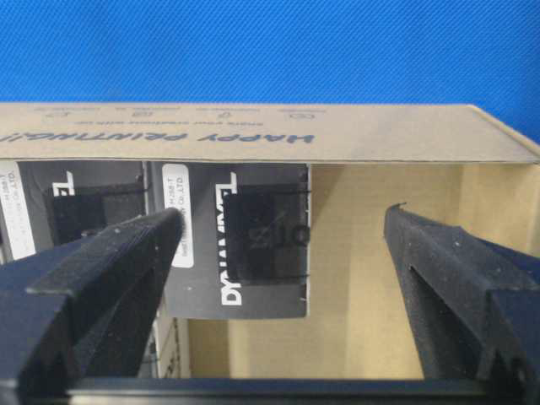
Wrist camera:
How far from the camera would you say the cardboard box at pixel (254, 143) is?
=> Approx. 162 mm.
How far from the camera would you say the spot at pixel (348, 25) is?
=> Approx. 198 mm.
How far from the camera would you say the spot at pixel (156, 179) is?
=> Approx. 168 mm.
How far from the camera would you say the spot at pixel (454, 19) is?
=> Approx. 197 mm.
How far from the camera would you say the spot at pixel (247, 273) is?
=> Approx. 178 mm.
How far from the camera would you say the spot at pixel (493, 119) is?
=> Approx. 185 mm.
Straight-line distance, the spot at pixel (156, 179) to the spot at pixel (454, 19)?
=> Approx. 120 mm.
